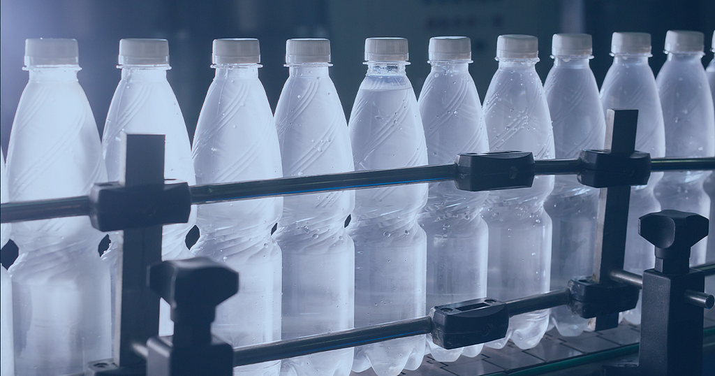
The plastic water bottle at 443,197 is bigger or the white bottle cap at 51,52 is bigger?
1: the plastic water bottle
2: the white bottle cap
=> 1: the plastic water bottle
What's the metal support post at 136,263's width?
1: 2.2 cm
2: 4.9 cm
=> 1: 2.2 cm
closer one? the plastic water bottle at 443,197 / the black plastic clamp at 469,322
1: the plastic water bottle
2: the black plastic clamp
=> 2: the black plastic clamp
